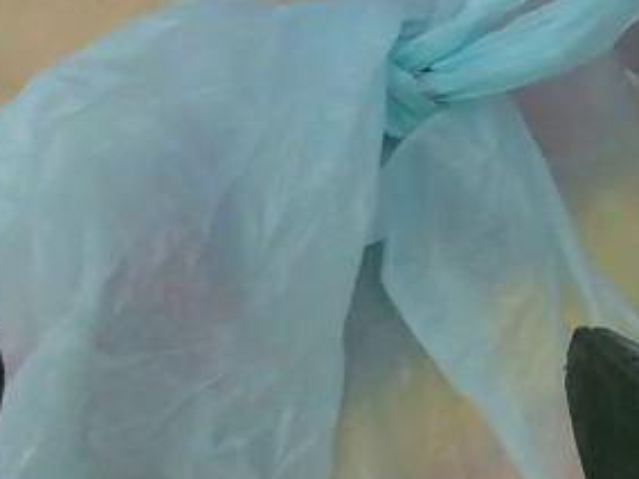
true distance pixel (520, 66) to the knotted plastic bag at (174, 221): 83 mm
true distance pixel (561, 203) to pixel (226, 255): 90 mm
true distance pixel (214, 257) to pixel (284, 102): 39 mm
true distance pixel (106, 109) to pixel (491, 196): 96 mm
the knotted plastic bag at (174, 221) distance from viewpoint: 211 mm
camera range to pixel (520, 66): 215 mm
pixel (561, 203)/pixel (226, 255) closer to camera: pixel (226, 255)
